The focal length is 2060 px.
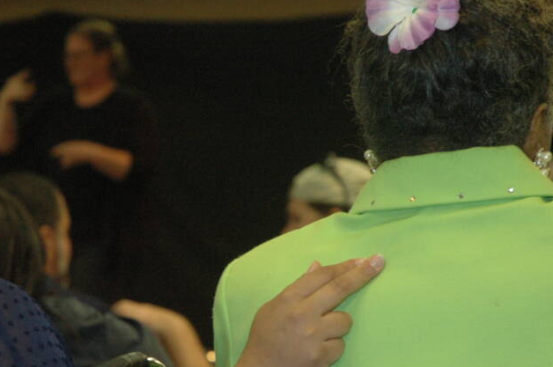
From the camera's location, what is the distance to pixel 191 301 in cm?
1102

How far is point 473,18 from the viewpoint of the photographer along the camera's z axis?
2078 mm

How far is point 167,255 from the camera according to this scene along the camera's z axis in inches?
426

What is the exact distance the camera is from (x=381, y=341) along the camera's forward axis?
200 cm

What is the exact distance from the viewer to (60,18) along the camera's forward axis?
460 inches

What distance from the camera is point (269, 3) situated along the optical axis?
11.9 metres

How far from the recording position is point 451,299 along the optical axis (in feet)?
6.40

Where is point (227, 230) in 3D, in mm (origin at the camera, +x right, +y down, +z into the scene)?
(-267, 255, 11277)

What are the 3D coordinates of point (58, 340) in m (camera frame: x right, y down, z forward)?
(-0.24, 0.17, 2.27)

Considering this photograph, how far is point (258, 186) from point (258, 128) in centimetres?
31

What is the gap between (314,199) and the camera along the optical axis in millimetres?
6585

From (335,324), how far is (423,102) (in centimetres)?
26

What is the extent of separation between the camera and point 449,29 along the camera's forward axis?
2.07 meters

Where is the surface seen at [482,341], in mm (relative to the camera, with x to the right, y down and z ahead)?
(190, 146, 1905)

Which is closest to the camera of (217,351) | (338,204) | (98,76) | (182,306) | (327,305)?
(327,305)

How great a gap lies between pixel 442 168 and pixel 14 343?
18.7 inches

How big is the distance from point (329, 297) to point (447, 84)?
260 mm

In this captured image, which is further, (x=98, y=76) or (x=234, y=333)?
(x=98, y=76)

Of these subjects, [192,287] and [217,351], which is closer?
[217,351]

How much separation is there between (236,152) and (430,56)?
9306 millimetres

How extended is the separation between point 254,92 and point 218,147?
1.21ft

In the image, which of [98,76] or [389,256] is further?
[98,76]

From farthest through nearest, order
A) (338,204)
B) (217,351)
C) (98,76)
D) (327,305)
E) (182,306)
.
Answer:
(182,306)
(98,76)
(338,204)
(217,351)
(327,305)
